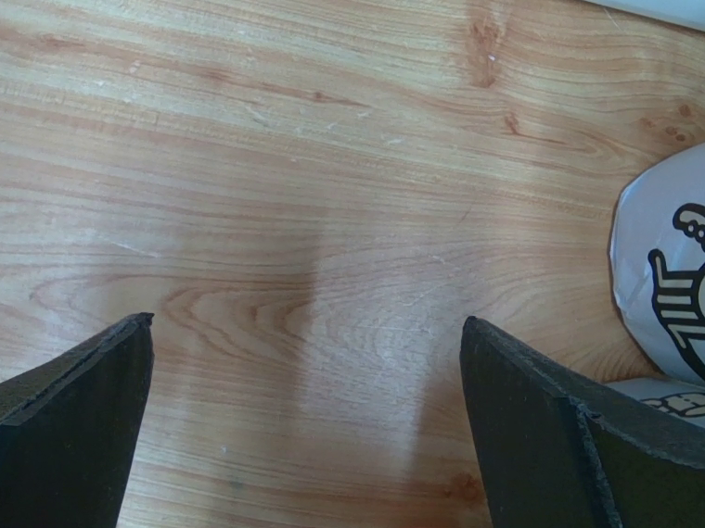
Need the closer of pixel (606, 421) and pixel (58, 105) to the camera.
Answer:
Pixel (606, 421).
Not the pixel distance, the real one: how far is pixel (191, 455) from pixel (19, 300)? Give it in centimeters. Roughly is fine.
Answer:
8cm.
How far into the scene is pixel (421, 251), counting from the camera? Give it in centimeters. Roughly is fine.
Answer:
23cm.
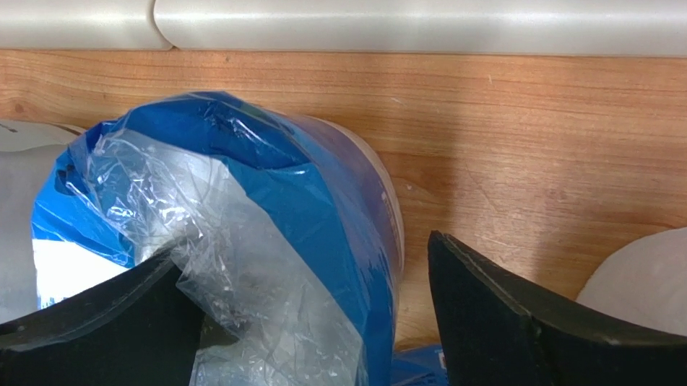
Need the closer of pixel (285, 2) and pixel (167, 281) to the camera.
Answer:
Pixel (167, 281).
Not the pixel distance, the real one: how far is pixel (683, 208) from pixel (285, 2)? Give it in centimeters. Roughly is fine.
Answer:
19cm.
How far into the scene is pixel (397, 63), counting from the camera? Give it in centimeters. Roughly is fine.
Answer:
21cm.
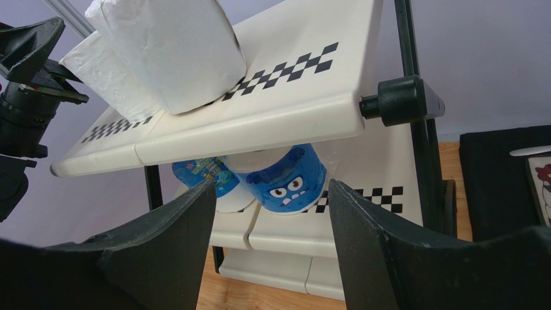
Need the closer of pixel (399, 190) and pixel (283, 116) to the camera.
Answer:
Pixel (283, 116).
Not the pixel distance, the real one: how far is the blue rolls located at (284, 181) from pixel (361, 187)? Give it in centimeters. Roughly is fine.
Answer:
11cm.
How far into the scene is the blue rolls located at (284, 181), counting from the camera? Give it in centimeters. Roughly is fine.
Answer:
34cm.
